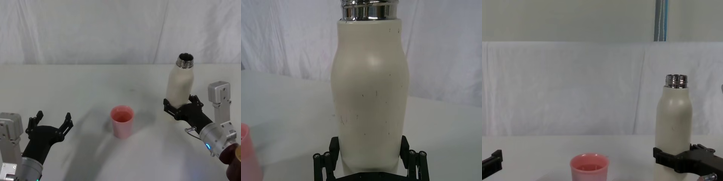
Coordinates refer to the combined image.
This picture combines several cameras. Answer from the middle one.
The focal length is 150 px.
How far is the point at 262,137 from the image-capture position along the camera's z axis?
0.29 meters

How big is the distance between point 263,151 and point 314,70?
0.41m

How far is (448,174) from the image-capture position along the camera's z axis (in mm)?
214

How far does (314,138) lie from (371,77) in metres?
0.23

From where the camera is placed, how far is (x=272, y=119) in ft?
1.14

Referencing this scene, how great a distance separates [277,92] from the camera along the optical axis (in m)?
0.48

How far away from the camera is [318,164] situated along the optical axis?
0.459 feet

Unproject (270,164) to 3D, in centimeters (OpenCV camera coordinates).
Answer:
(-14.8, 11.5, 23.6)

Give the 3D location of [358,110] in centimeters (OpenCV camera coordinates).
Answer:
(-0.3, 1.3, 11.4)

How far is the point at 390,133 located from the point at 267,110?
0.37 meters

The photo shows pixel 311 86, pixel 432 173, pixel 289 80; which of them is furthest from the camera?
pixel 289 80

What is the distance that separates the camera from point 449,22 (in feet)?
1.24

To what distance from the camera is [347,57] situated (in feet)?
0.34

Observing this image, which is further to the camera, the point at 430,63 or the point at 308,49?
the point at 308,49

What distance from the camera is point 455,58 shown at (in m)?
0.40

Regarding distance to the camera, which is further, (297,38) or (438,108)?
(297,38)

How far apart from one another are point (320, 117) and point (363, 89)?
0.27 m
